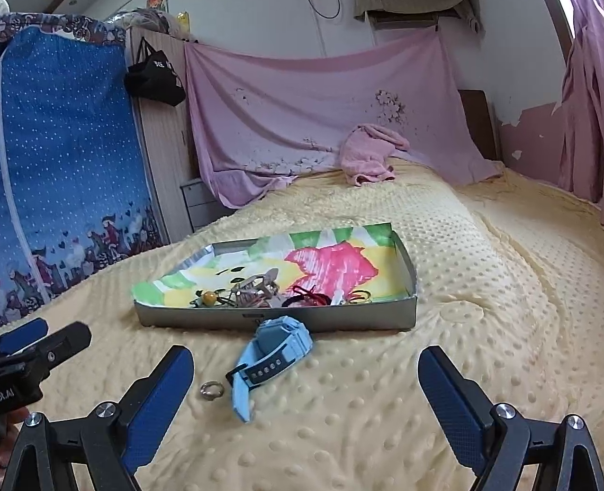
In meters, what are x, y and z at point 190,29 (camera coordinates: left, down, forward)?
(0.858, -1.702, 1.682)

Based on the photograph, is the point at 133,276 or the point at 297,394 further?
the point at 133,276

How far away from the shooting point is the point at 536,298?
339mm

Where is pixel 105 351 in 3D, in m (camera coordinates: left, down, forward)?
(0.239, 0.123, 0.276)

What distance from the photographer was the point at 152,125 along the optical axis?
1370 mm

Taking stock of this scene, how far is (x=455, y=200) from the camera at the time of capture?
773mm

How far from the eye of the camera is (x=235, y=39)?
64.25 inches

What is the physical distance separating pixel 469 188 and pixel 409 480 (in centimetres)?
125.4

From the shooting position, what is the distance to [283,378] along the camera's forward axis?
226 mm

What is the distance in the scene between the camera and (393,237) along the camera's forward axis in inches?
18.41

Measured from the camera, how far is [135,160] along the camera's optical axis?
119.7 cm

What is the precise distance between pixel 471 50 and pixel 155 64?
185.0 centimetres

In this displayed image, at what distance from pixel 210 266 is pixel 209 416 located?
34.3 centimetres

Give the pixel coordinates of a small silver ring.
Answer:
[211, 389]

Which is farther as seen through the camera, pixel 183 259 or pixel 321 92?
pixel 321 92

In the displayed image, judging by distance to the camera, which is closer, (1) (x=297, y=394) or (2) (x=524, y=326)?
(1) (x=297, y=394)

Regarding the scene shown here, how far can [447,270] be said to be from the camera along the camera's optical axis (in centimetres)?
36.2

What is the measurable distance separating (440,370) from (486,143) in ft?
6.074
